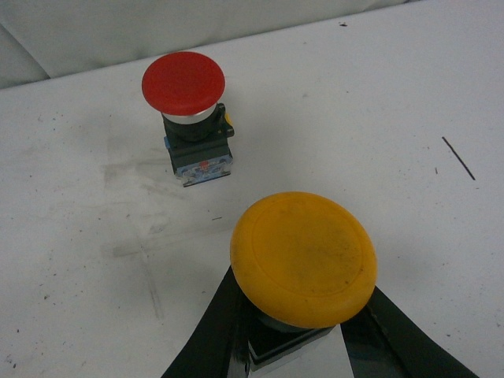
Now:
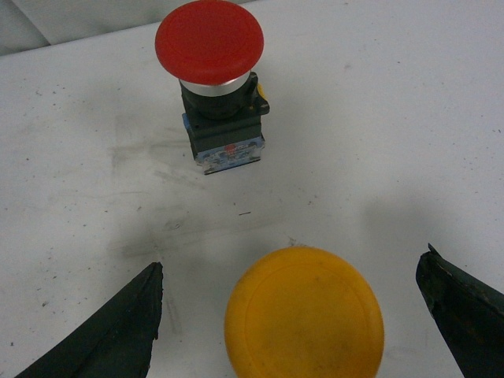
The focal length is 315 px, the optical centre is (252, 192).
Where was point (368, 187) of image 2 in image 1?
[320, 195]
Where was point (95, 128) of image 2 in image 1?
[90, 149]
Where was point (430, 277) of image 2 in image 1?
on the gripper
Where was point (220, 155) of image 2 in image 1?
[195, 170]
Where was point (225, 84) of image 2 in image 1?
[196, 115]
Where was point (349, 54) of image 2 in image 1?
[306, 85]
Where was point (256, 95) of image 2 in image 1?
[223, 122]
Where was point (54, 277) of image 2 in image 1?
[54, 274]
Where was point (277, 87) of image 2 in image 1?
[245, 113]
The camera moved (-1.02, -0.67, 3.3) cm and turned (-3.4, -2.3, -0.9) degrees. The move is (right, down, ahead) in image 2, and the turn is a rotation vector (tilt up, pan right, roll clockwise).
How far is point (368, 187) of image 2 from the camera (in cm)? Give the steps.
Match in image 1: (320, 195)
Lens distortion: small
With the camera's turn undone = (320, 195) rotated by (3.4, 2.3, 0.9) degrees = (334, 177)
Disparity in x = 334 - 368 = -34 px
Pixels from centre = 334 - 252 = 82 px
Depth = (focal length * move right - pixels from centre * move ahead) / disparity = (315 * (-1.02) - 82 * 3.3) / (-34) = (-321.3 - 270.6) / (-34) = -591.9 / (-34) = 17.4 cm
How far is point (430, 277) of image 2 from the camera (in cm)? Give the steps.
Match in image 1: it moves with the camera, so can't triangulate
Estimated depth ~ 9.5 cm
